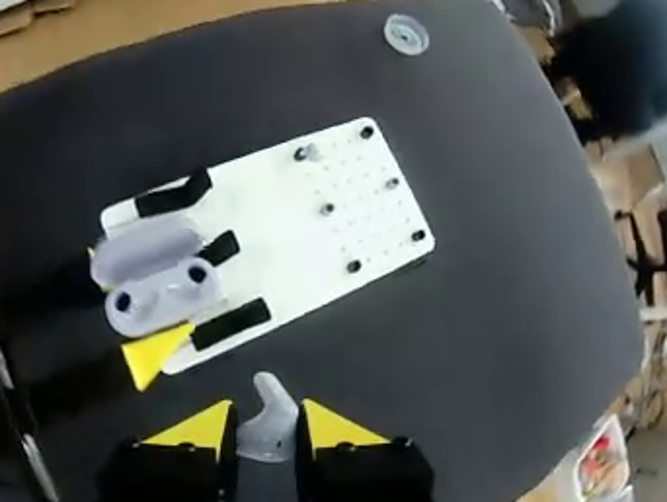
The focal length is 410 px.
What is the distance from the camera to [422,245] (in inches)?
16.69

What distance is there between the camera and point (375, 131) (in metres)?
0.43

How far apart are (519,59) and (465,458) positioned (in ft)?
1.90

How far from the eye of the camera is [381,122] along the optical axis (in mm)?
448

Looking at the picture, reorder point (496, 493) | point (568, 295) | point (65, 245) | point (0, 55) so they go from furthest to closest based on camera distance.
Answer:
point (0, 55) → point (568, 295) → point (496, 493) → point (65, 245)

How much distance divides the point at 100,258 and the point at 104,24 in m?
1.43

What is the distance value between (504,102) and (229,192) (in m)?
0.41

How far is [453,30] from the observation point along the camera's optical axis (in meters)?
0.53

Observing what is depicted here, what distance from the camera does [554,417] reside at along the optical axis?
1.499ft

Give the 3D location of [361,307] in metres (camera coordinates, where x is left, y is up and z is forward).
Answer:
(-0.028, -0.054, 0.397)

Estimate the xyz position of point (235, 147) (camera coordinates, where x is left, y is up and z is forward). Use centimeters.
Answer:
(9.5, 10.2, 38.9)

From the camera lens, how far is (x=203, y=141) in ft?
1.25

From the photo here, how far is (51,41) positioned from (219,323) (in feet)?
4.49

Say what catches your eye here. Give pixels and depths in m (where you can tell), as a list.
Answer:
- open earbud case [153,282]: 0.158 m
- white earbud [268,432]

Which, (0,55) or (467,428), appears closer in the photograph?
(467,428)

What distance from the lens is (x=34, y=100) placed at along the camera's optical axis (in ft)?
1.08

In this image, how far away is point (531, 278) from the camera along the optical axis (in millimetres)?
478

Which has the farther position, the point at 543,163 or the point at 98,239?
the point at 543,163
